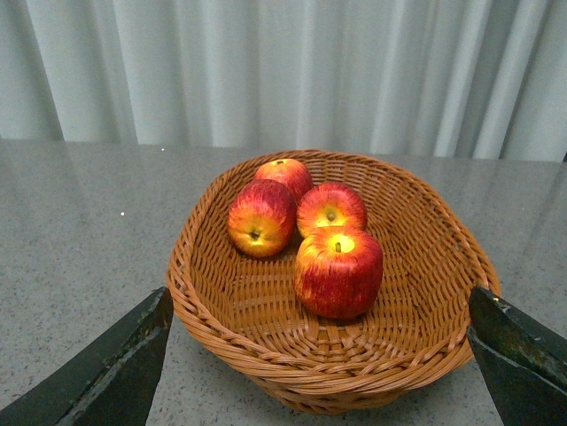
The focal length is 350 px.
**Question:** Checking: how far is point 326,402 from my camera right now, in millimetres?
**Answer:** 197 millimetres.

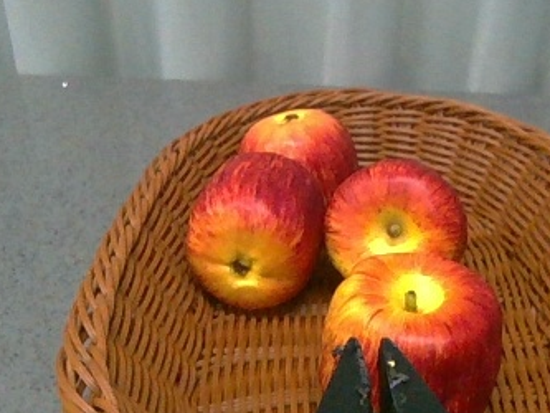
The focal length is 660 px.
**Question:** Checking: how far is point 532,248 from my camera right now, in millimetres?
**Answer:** 347 millimetres.

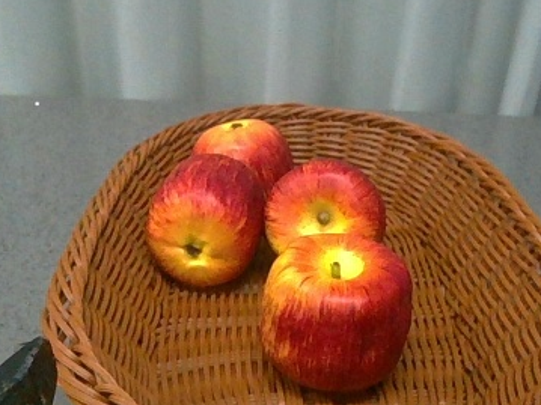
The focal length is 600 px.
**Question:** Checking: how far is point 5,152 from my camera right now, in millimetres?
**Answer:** 531 millimetres.

